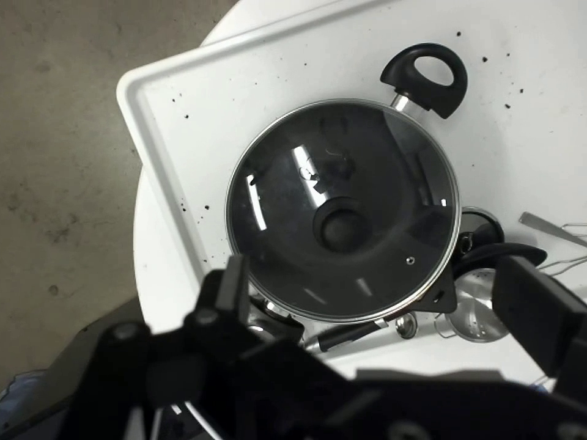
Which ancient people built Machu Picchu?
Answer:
The Inca
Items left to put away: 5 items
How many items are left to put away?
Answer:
There are 5 items left to put away.
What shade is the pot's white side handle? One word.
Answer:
Black
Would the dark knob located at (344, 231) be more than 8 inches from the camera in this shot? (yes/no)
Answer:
yes
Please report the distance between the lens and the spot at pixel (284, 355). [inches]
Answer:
approximately 3.7 inches
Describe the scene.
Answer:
A large pot with a glass lid and black handles sits on a white tray, with smaller metal kitchen items beside it. Dark specks are scattered over the white surface, and a brownish-grey floor shows at the left. Dark gripper parts cover much of the bottom edge.
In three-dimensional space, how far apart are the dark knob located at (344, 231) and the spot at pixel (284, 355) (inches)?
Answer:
approximately 15.5 inches
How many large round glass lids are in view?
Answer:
There is one large round glass lid.
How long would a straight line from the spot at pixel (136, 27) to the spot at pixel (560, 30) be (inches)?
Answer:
approximately 41.7 inches
